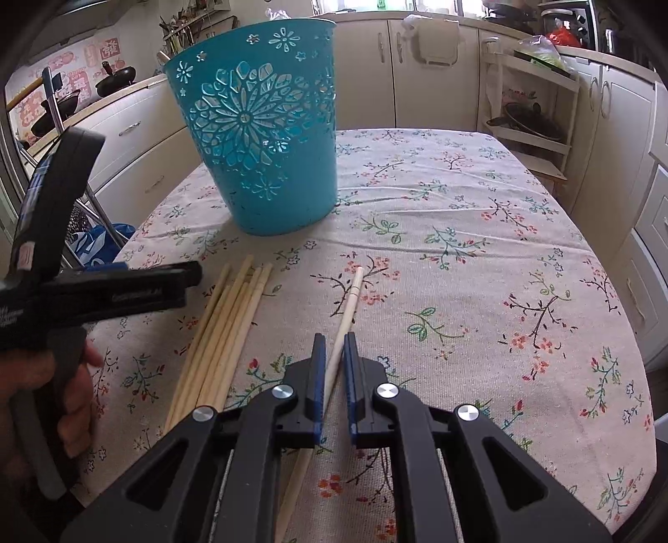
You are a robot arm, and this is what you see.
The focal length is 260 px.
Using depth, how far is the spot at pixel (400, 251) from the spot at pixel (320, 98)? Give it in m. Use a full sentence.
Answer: The direct distance between the spot at pixel (400, 251) and the spot at pixel (320, 98) works out to 0.120 m.
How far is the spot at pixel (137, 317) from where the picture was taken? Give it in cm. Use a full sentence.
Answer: In camera coordinates, the spot at pixel (137, 317) has a depth of 16.1 cm.
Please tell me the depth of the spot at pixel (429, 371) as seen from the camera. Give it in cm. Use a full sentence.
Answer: The range from the camera to the spot at pixel (429, 371) is 11.5 cm.
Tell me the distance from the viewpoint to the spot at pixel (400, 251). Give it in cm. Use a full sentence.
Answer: Relative to the camera, the spot at pixel (400, 251) sits at a depth of 17.4 cm.
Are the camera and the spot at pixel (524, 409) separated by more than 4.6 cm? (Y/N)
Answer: Y.
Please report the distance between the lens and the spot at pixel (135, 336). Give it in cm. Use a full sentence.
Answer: Along the camera's viewing axis, the spot at pixel (135, 336) is 14.8 cm out.
